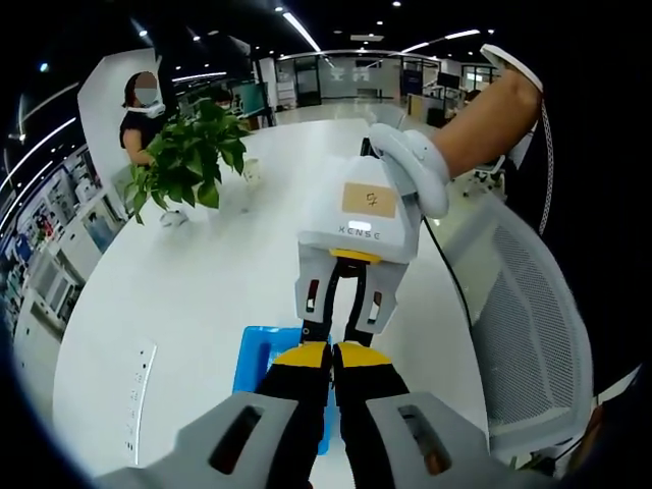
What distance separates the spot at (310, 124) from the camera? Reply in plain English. The spot at (310, 124) lies at roughly 135.1 cm from the camera.
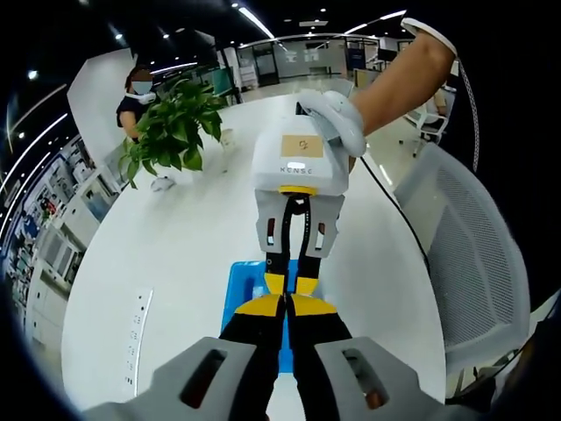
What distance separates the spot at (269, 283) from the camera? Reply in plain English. The spot at (269, 283) lies at roughly 17.9 cm from the camera.
